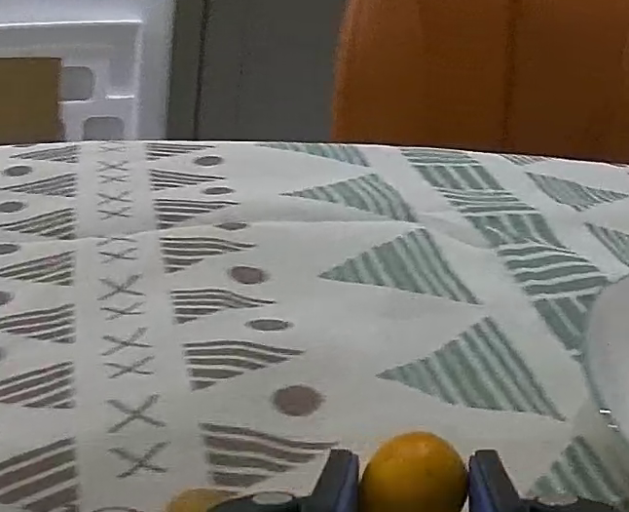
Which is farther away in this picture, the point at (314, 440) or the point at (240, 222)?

the point at (240, 222)

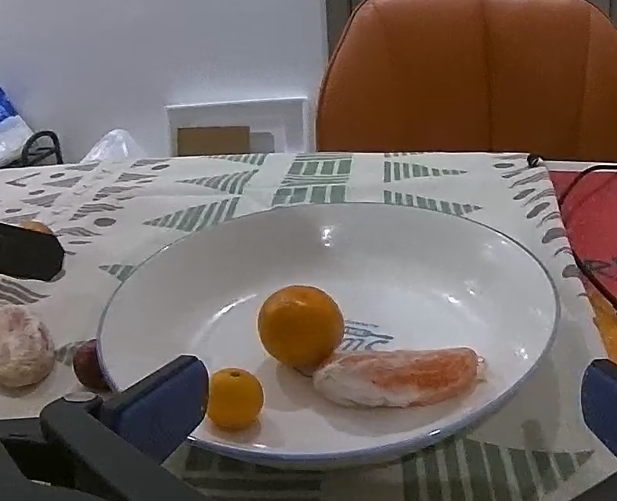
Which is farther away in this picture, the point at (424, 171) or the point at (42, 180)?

the point at (42, 180)

